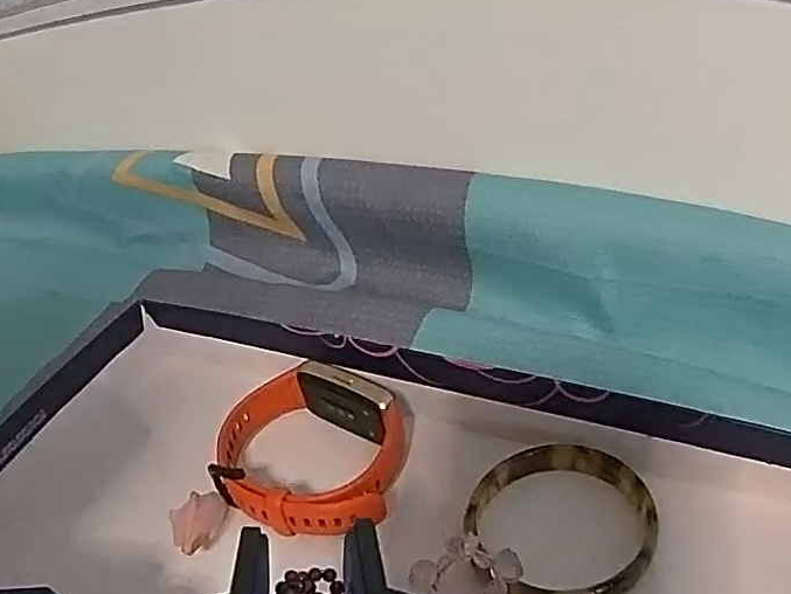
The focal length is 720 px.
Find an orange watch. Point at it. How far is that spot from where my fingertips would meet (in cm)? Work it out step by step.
Where the fingertips would meet: at (306, 569), depth ~ 12.9 cm
Orange watch: at (332, 393), depth ~ 25.8 cm
Forward = object depth - fingertip depth = 25.8 - 12.9 = 12.9 cm
Right of the fingertips ~ 1.0 cm
Down from the fingertips ~ -2.9 cm
Straight-line distance = sqrt(forward**2 + right**2 + down**2) = sqrt(12.9**2 + 1.0**2 + (-2.9)**2) = 13.3 cm
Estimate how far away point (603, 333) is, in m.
0.294
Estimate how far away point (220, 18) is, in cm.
34.5
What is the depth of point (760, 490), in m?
0.194
